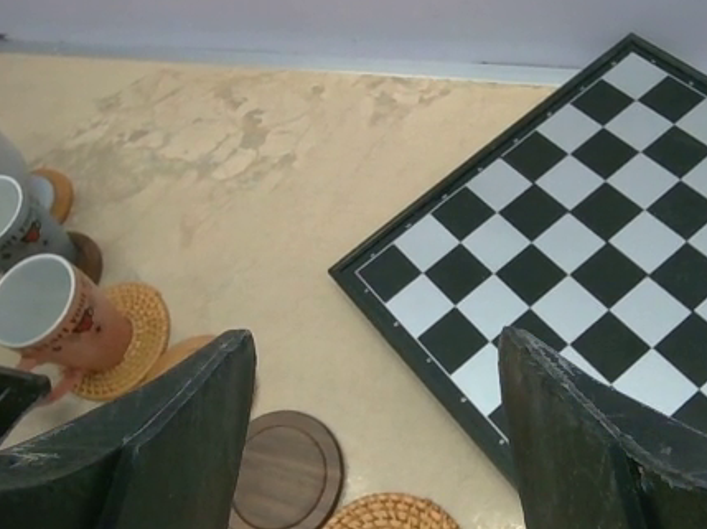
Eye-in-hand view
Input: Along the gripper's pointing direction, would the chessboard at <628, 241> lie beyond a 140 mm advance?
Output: Yep
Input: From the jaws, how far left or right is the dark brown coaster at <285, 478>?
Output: 60 mm to the left
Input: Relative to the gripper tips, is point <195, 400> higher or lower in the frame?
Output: Lower
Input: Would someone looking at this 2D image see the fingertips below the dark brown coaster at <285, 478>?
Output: Nope
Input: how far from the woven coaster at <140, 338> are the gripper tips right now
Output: 407 mm
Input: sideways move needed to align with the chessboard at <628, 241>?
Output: 170 mm to the right
